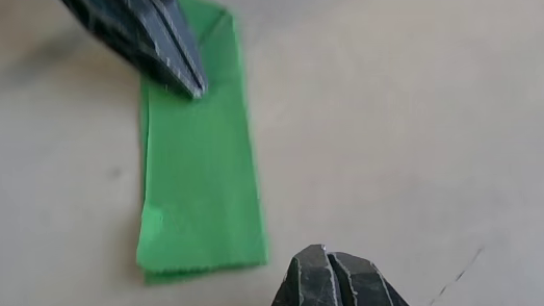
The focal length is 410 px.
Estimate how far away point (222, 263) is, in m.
0.113
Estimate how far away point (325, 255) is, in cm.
8.5
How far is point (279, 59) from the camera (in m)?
0.144
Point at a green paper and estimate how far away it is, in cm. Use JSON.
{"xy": [203, 226], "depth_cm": 11.9}
